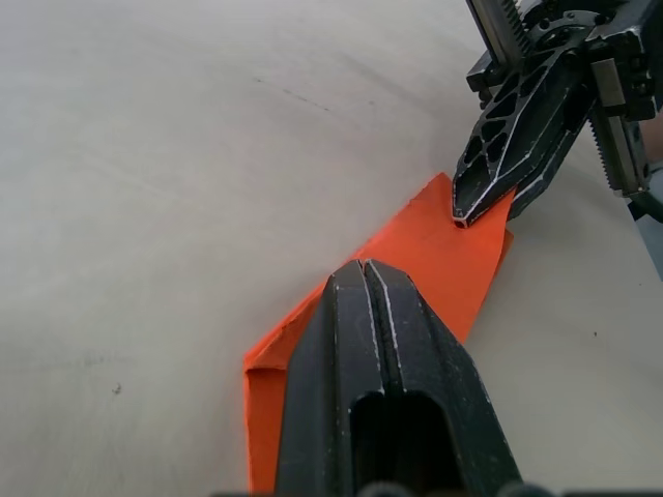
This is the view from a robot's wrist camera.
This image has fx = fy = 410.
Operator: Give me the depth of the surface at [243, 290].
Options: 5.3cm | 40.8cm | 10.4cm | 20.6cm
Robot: 10.4cm
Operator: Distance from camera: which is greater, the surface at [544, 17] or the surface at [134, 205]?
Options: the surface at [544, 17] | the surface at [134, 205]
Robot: the surface at [544, 17]
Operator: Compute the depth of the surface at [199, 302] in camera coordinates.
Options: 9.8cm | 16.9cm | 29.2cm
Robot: 9.8cm
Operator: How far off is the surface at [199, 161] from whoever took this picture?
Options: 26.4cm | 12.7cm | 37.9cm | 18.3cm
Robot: 12.7cm
